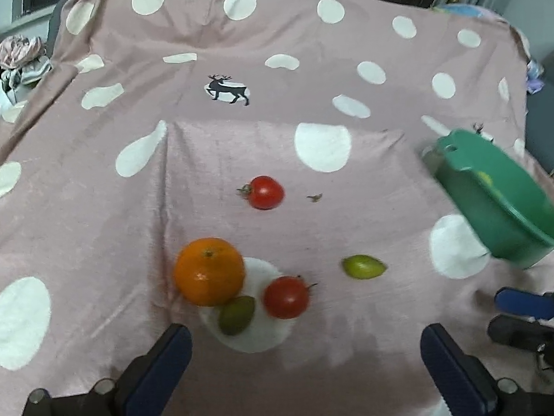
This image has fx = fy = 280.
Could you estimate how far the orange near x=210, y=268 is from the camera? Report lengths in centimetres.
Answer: It's 15 centimetres away.
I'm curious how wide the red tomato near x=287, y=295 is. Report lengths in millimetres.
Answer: Best guess: 29 millimetres.
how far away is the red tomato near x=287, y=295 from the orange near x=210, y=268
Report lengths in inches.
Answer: Around 2 inches.
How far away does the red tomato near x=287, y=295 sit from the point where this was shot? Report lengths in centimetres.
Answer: It's about 17 centimetres away.
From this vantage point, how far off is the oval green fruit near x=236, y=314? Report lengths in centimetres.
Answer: The oval green fruit near x=236, y=314 sits about 16 centimetres away.
